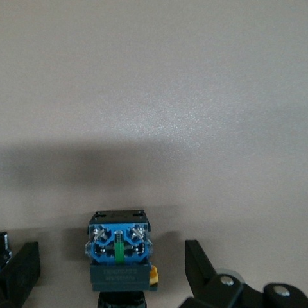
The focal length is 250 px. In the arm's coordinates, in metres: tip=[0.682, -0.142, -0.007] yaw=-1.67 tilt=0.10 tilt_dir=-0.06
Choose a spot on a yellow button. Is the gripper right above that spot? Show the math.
Yellow button: at (153, 276)
Going straight down, the gripper lands at: (112, 245)
Gap right in the image ≈ 0.025 m
Gap up in the image ≈ -0.013 m
Image right, in the arm's axes = (cos(yaw), sin(yaw)) = (cos(-1.67), sin(-1.67)) = (-0.099, -0.995)
Image up, in the arm's axes = (-sin(yaw), cos(yaw)) = (0.995, -0.099)
Move = gap right * image right + gap up * image up = 0.025 * (-0.099, -0.995) + (-0.013) * (0.995, -0.099) = (-0.015, -0.024) m
Target = tip + move = (0.682, -0.142) + (-0.015, -0.024) = (0.667, -0.166) m
Distance to move = sqrt((-0.015)^2 + (-0.024)^2) = 0.028 m
Lined up (within 0.02 m)? 0.028 >= 0.02, so no
